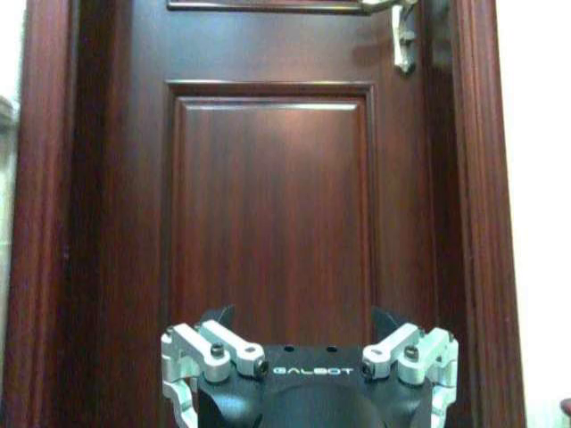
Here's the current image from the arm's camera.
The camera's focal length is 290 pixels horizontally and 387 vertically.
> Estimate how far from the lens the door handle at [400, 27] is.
63.8 centimeters
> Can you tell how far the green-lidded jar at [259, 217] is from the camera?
not in view
